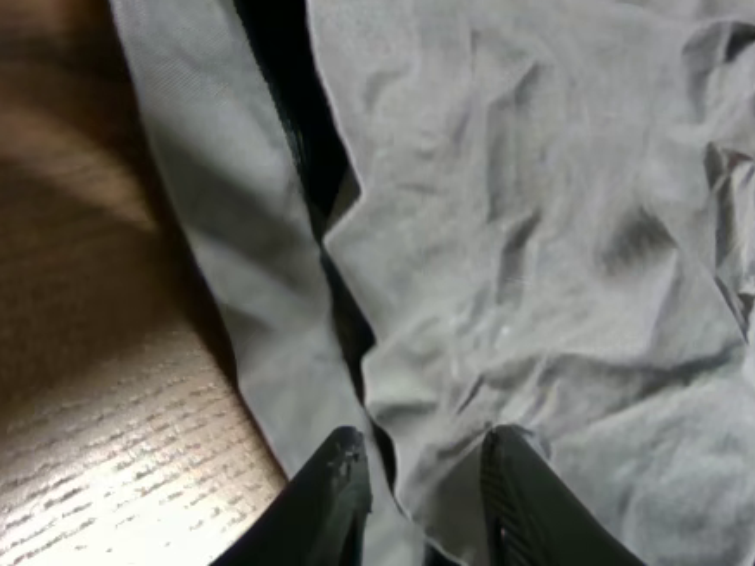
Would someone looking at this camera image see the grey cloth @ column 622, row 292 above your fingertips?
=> yes
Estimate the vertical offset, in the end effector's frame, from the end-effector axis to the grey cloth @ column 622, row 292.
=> down 35 millimetres
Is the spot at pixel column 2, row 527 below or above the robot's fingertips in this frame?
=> below
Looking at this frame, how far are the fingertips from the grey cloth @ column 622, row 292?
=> about 144 millimetres
